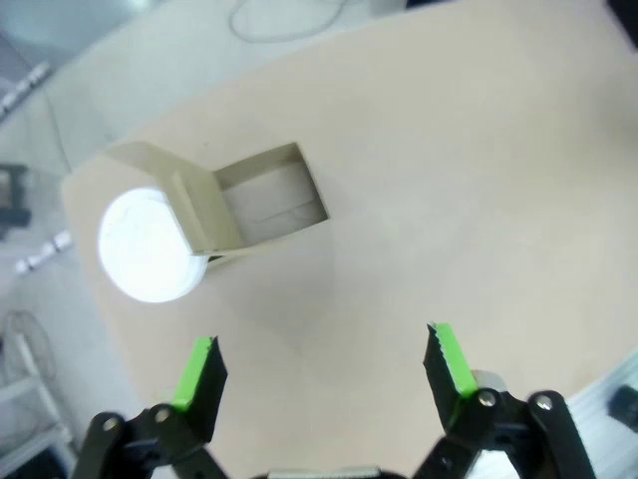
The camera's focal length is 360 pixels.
Q: What is the depth value of point [517, 124]? Tell me briefly.
A: Estimated at 16.4 inches.
Q: Between point [229, 135] and point [159, 255], which is nearer the lens? Tell me briefly.
A: The nearer one is point [159, 255].
Q: Please report the distance between the lens and point [466, 166]. Tell me briefly.
A: 16.6 inches from the camera.
Q: Distance of point [547, 368] from the lens? Tell me briefly.
A: The camera is 16.5 inches from point [547, 368].
